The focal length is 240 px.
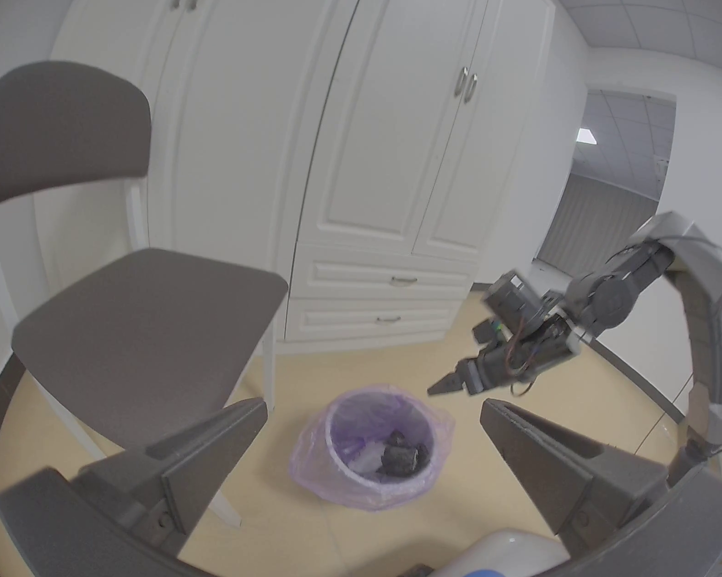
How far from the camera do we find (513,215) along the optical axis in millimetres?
1688

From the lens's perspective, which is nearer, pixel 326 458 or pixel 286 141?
pixel 326 458

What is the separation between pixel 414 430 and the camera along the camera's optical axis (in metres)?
0.47

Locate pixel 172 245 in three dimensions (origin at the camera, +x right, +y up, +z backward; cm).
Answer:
(-49.2, 11.2, -51.7)

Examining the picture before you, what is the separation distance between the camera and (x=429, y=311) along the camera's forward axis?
102.0 cm

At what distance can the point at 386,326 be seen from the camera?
0.97 meters

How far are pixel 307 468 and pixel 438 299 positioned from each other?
0.81 metres

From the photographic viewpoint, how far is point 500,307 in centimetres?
24.2

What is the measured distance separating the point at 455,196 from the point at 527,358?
68.9 cm

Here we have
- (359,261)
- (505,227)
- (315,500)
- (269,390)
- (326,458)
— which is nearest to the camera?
(326,458)

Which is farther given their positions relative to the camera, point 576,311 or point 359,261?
point 359,261

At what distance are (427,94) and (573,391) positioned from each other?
1604 mm

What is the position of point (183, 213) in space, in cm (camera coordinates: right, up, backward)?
(-44.3, 18.6, -49.3)

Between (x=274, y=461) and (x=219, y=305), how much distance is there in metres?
0.46

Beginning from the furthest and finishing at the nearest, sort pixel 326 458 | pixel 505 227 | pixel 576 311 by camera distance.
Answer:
pixel 505 227 > pixel 326 458 > pixel 576 311

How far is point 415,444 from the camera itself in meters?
0.45

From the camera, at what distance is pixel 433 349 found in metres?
1.10

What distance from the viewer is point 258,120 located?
0.46 m

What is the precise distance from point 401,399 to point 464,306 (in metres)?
1.34

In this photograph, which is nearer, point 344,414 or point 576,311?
point 576,311

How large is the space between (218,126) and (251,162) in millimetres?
118

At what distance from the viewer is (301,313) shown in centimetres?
78.0

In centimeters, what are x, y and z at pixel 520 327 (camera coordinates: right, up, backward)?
(17.8, -4.4, -23.2)
